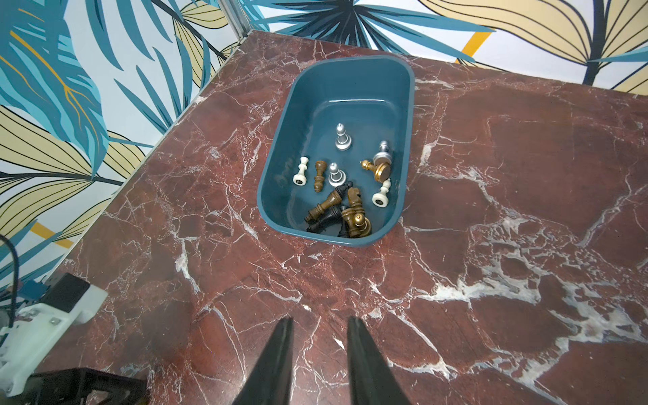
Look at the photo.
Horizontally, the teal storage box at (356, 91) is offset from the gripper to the right.
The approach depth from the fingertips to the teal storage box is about 12.9 inches.
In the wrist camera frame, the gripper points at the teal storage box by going up.
